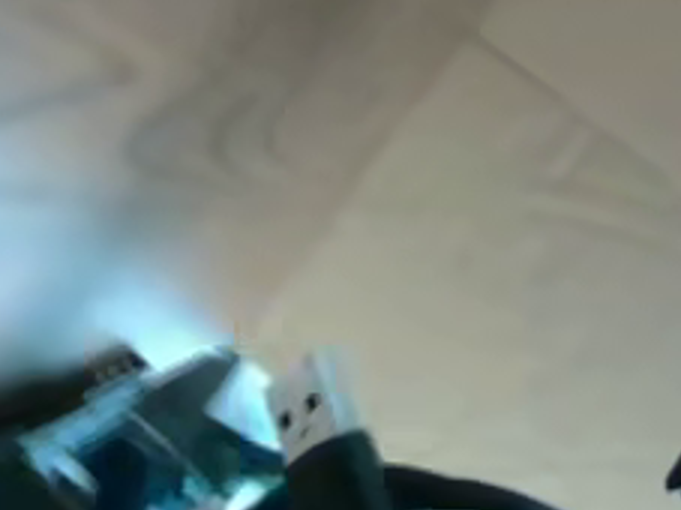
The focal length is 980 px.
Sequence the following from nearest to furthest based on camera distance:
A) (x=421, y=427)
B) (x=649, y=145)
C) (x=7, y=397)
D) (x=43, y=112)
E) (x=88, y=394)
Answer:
1. (x=43, y=112)
2. (x=7, y=397)
3. (x=88, y=394)
4. (x=649, y=145)
5. (x=421, y=427)

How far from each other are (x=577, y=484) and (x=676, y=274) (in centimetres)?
22.7

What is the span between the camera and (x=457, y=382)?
3.250 ft

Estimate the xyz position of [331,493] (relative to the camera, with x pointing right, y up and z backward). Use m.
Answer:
(-0.001, -0.030, -0.122)

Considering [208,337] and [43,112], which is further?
[208,337]

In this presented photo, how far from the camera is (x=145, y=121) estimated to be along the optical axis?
429 mm

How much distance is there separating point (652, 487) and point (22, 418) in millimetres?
636

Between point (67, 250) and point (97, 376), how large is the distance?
8.56 inches

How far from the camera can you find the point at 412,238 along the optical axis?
3.252 feet

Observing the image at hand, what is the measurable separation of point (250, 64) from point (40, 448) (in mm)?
226

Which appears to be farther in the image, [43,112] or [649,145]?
[649,145]

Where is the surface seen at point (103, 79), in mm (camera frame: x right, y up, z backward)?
(-91, 67, -367)

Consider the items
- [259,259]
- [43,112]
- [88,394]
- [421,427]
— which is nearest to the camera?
[43,112]

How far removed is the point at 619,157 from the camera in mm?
934

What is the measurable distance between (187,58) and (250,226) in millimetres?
322

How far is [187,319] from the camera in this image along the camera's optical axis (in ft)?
2.544

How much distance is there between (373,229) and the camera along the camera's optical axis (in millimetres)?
1000

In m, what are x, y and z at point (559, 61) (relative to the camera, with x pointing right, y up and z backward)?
(0.207, 0.184, -0.942)

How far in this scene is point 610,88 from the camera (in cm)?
93.2

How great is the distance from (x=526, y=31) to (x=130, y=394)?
53.5cm

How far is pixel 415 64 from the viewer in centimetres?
85.2

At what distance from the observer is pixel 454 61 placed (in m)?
0.970

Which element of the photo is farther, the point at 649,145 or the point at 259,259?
the point at 649,145
